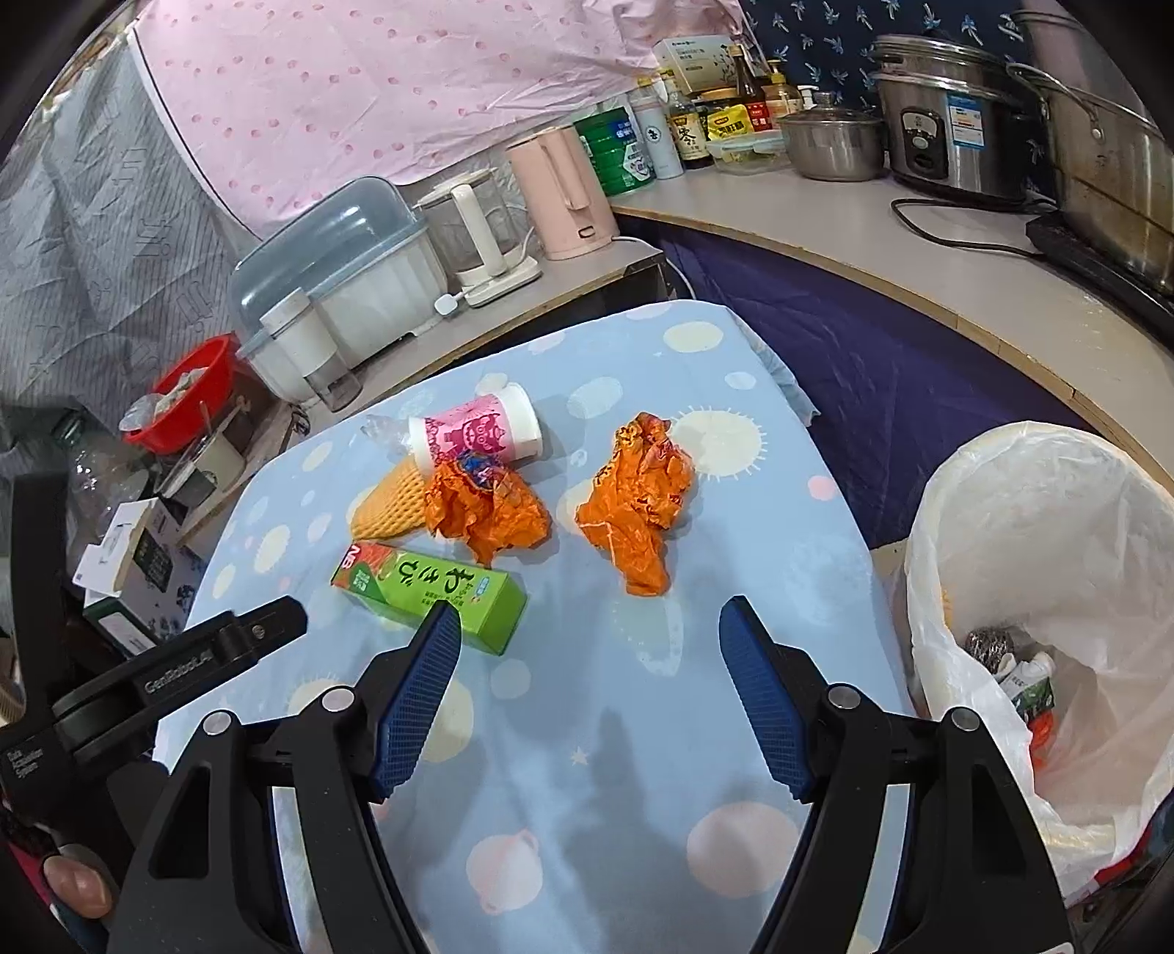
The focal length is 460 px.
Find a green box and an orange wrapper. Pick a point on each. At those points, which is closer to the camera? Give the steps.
Green box: at (397, 584), depth ≈ 26.3 cm
Orange wrapper: at (637, 492), depth ≈ 23.8 cm
Compare the depths: 23.8 < 26.3
Closer: orange wrapper
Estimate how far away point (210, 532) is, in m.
0.657
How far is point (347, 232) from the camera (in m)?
0.591
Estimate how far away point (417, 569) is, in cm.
26.4
